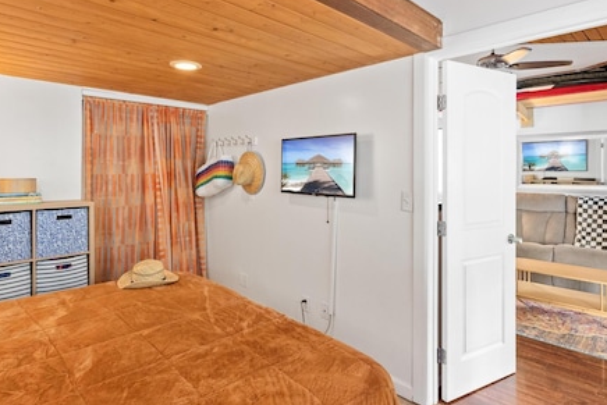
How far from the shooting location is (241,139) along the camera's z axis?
367cm

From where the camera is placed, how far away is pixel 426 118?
2.32 metres

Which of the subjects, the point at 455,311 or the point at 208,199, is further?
the point at 208,199

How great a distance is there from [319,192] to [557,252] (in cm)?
334

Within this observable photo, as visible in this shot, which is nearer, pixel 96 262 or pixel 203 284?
pixel 203 284

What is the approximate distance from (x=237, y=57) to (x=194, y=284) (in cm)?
146

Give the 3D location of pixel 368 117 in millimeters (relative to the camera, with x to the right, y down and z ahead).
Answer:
(433, -586, 2645)

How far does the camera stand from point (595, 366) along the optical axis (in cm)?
296

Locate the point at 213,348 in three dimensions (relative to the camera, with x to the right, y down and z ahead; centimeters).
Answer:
(-36, 58, 155)

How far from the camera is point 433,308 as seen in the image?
2.43 metres

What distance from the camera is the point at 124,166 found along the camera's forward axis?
3.48 meters

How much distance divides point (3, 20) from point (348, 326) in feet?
8.93

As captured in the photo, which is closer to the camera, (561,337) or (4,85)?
(4,85)

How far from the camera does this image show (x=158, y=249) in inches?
145

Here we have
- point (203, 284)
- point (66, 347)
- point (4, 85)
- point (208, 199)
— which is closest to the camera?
point (66, 347)

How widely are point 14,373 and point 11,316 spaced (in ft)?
2.17

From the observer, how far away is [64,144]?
3.15 m

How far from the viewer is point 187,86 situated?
3.22m

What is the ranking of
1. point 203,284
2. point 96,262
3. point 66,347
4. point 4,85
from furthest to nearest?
point 96,262 → point 4,85 → point 203,284 → point 66,347

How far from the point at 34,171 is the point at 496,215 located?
351 cm

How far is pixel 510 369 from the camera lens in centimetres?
283

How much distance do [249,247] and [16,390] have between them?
2458 mm

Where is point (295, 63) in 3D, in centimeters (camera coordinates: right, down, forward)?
(-6, -94, 256)
